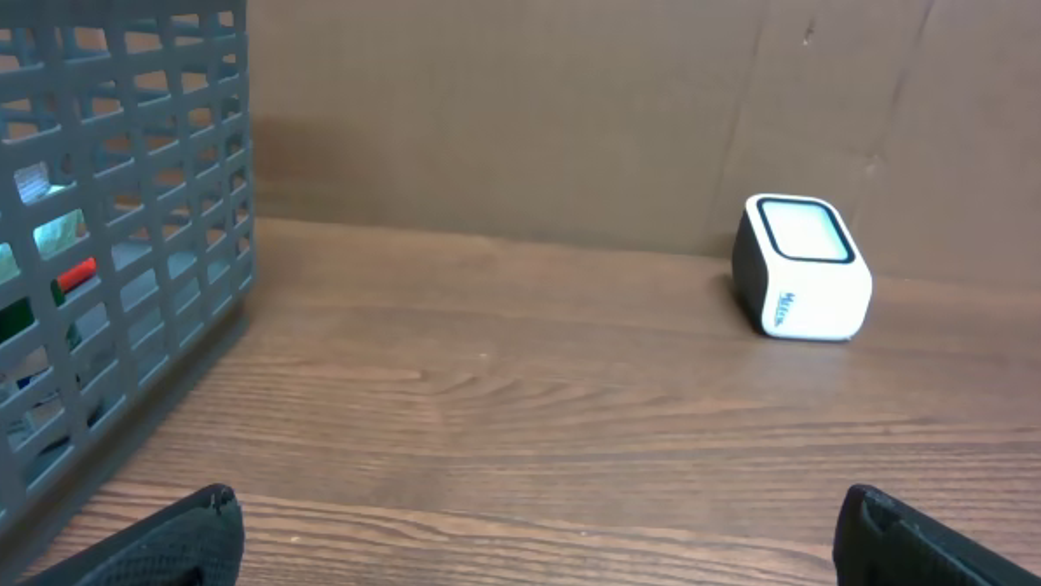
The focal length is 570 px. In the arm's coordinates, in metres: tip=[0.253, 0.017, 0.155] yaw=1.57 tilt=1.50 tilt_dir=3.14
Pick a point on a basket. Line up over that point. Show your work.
Basket: pixel (131, 157)
Going straight down, the gripper lands: below the image
Error right in the image ≈ -0.188 m
Error up in the image ≈ 0.198 m
Image right, in the arm's axes = (cos(yaw), sin(yaw)) = (cos(1.57), sin(1.57)) = (0.001, 1.000)
Image up, in the arm's axes = (-sin(yaw), cos(yaw)) = (-1.000, 0.001)
Move = error right × image right + error up × image up = -0.188 × (0.001, 1.000) + 0.198 × (-1.000, 0.001) = (-0.198, -0.188) m
Target = tip + move = (0.253, 0.017) + (-0.198, -0.188) = (0.055, -0.171) m
Distance to move = √((-0.198)² + (-0.188)²) = 0.273 m
Lined up already (within 0.02 m)? 0.273 ≥ 0.02, so no
